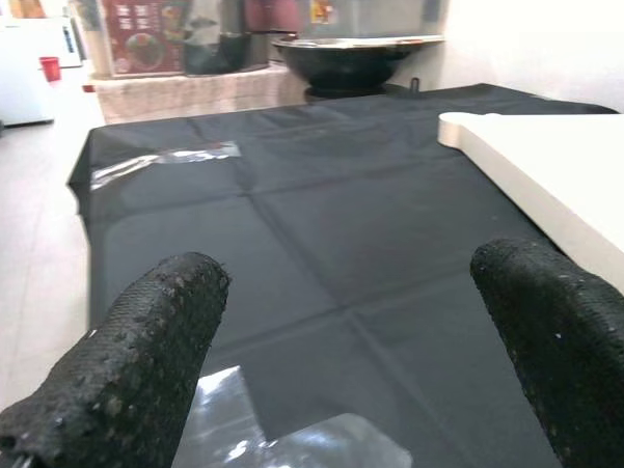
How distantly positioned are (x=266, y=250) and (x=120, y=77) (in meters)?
0.991

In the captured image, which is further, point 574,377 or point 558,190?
point 558,190

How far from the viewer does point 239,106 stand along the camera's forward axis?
1222 millimetres

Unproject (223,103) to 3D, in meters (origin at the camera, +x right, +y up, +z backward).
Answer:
(-0.250, 0.372, -1.201)

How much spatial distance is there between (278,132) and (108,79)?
71.0 cm

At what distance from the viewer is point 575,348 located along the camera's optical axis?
0.067 metres

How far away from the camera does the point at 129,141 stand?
0.601 meters

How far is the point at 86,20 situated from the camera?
41.62 inches

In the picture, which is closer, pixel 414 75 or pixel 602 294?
pixel 602 294

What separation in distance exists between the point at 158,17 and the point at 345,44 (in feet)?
1.660

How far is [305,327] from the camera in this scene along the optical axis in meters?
0.259

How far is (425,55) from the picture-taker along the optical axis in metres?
1.102

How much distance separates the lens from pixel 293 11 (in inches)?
43.62

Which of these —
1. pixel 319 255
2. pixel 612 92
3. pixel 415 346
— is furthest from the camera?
pixel 612 92

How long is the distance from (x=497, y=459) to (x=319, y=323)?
4.67 inches

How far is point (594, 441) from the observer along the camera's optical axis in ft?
0.209

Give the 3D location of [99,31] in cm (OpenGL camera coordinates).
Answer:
(-53.2, 50.7, -106.1)
